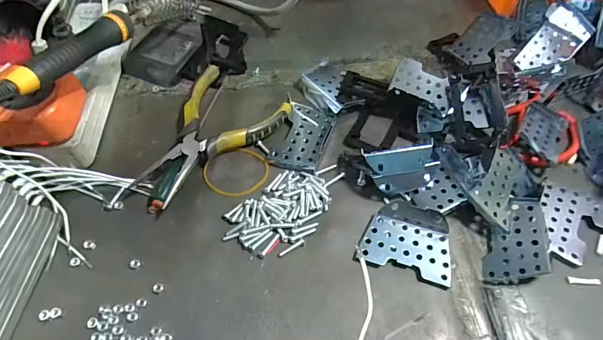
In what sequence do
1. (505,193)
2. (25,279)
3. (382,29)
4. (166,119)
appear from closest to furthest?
1. (25,279)
2. (505,193)
3. (166,119)
4. (382,29)

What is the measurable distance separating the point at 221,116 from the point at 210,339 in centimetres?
20.4

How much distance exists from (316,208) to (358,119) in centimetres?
11.1

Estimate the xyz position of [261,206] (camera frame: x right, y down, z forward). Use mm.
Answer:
(-33, 30, 313)

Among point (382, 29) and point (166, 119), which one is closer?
point (166, 119)

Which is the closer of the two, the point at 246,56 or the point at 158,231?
the point at 158,231

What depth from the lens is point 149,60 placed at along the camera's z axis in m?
0.400

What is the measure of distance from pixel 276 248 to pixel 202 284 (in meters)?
0.061

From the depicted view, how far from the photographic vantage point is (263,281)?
288mm

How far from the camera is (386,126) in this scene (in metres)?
0.375

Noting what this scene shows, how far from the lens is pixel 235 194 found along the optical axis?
1.073 feet

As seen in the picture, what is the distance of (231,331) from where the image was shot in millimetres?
267

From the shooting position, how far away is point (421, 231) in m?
0.308

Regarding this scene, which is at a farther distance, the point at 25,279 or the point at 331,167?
the point at 331,167

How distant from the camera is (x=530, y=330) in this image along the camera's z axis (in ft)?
0.893

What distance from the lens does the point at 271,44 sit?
0.439 metres

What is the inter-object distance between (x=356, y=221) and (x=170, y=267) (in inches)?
5.91

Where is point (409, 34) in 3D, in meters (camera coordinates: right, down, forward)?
(0.130, -0.163, 0.458)

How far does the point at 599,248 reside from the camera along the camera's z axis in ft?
1.009

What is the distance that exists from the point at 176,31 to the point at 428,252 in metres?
0.351

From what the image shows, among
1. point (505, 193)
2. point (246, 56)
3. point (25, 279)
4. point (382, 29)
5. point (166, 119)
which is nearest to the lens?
point (25, 279)

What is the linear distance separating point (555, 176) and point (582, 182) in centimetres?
2.6

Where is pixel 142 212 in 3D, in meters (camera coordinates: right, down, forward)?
(-0.132, 0.035, 0.318)
